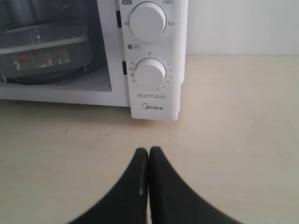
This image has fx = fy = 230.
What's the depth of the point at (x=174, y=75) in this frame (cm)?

About 33.8 centimetres

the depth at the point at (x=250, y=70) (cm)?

About 57.2 centimetres

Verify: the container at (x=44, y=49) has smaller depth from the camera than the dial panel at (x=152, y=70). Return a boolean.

False

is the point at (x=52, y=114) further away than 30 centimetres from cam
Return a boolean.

True

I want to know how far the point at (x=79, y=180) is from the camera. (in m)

About 0.323 metres

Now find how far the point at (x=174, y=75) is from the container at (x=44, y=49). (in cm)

About 25.6 centimetres

